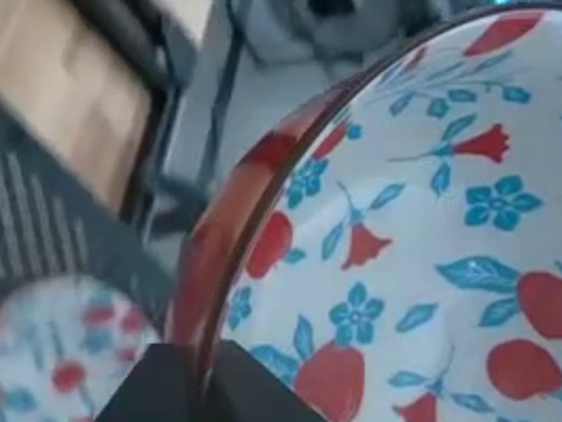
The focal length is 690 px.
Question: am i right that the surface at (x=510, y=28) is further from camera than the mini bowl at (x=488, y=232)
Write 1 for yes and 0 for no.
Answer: 0

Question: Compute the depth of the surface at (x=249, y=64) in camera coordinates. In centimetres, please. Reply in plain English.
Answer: Seen from the camera, the surface at (x=249, y=64) lies at a depth of 248.8 centimetres.

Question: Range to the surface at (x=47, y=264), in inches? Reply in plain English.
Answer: The camera sees the surface at (x=47, y=264) at a depth of 12.0 inches.

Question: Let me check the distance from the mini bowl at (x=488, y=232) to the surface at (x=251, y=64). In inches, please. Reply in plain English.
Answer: Straight-line distance, the mini bowl at (x=488, y=232) to the surface at (x=251, y=64): 94.2 inches.

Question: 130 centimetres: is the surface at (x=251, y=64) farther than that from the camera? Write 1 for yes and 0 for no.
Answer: 1

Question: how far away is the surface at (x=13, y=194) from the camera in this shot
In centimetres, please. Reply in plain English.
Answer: Along the camera's viewing axis, the surface at (x=13, y=194) is 29.4 centimetres out.

